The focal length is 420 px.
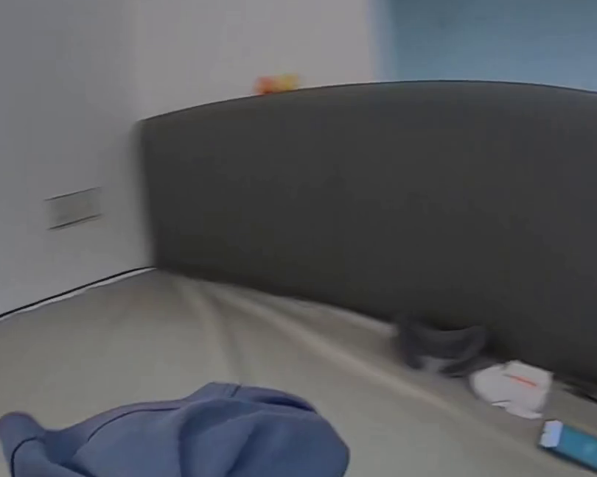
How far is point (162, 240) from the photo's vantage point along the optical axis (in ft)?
4.304

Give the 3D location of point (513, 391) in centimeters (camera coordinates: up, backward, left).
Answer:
(-23.0, -63.5, -37.8)

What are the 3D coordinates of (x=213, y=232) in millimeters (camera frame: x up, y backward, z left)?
(18, -1158, 235)

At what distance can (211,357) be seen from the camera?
2.504 ft

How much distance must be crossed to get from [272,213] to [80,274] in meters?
0.667

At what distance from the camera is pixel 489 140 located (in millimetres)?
698

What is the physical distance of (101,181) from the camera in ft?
4.072

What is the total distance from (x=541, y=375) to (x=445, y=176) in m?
0.399

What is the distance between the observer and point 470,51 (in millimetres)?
4014

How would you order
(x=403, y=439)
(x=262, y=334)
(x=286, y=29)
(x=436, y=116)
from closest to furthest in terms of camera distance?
1. (x=403, y=439)
2. (x=436, y=116)
3. (x=262, y=334)
4. (x=286, y=29)

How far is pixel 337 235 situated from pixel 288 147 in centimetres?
22.4

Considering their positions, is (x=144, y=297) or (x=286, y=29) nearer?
(x=286, y=29)

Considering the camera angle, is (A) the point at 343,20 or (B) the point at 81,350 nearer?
(B) the point at 81,350

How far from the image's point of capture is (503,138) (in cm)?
68.6

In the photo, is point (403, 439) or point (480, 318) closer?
point (403, 439)

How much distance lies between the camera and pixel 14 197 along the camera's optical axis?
1004 mm

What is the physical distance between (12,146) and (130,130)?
1.349ft

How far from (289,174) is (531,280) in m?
0.552

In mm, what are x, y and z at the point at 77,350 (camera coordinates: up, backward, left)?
(-230, -779, 466)

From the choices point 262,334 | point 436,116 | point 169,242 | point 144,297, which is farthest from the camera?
point 169,242

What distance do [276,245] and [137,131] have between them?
0.655 m

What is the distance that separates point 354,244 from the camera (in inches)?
35.41

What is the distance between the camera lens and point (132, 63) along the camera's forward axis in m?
1.297
